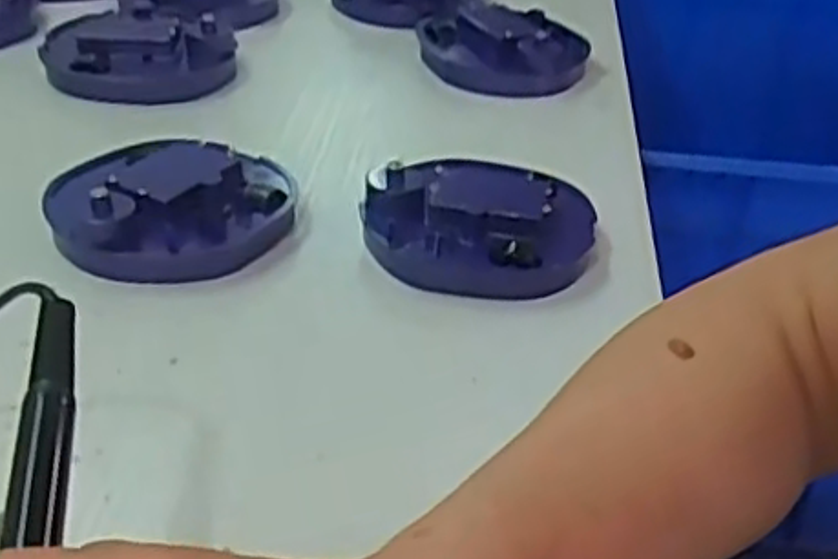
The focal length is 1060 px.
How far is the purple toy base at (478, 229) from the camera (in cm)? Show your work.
Edges: (360, 215), (595, 242)
True span ≈ 11.3 cm
Span in the image = √((595 − 360)² + (242 − 215)²) = 237 px
Distance = focal length × true span / span in the image = 1060 × 11.3 / 237 = 50.5 cm
